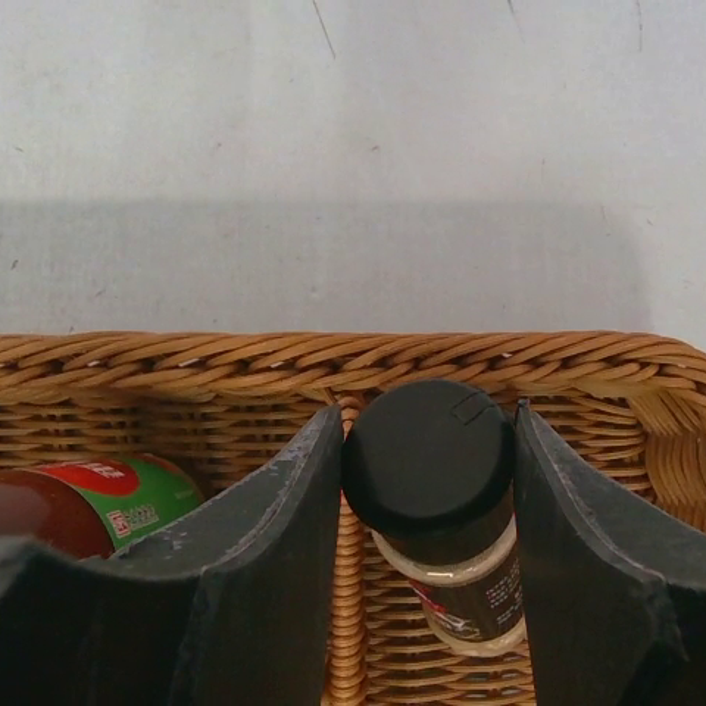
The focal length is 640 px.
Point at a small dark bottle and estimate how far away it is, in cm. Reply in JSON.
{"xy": [428, 444], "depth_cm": 13.5}
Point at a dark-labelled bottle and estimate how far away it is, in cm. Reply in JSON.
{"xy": [86, 506], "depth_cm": 15.1}
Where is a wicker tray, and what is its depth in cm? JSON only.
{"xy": [108, 393], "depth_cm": 19.6}
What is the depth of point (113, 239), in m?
0.25
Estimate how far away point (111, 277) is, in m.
0.25
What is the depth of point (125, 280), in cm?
24.8
